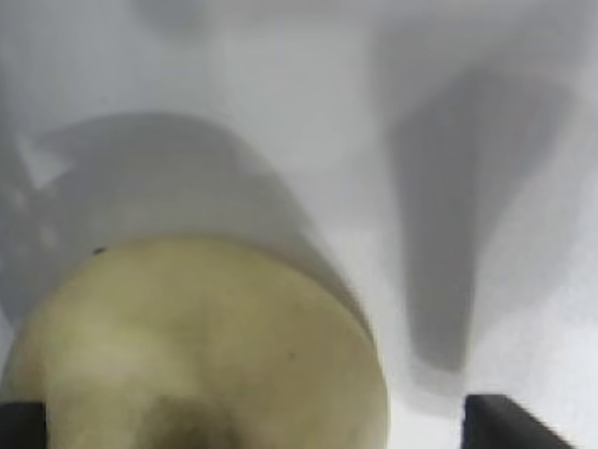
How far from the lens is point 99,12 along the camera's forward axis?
5.40 inches

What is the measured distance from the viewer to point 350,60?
13.4 centimetres

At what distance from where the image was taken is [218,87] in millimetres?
139

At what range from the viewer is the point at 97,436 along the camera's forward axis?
0.135 m

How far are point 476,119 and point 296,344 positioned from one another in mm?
43

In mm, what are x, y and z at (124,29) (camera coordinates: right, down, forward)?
(-28, -31, 138)

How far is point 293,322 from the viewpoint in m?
0.132

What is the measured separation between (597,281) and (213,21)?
0.238ft

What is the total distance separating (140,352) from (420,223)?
4.9 cm

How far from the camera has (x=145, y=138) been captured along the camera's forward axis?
0.144 m

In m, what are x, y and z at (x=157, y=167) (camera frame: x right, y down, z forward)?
(-0.024, -0.010, 0.146)

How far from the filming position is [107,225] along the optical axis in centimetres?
15.2

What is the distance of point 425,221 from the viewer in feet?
0.465

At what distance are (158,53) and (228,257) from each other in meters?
0.034

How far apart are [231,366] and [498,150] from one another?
0.170ft

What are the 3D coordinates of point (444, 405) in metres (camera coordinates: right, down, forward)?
(0.025, 0.032, 0.155)

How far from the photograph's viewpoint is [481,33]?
0.423 feet

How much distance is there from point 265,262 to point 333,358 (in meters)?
0.019
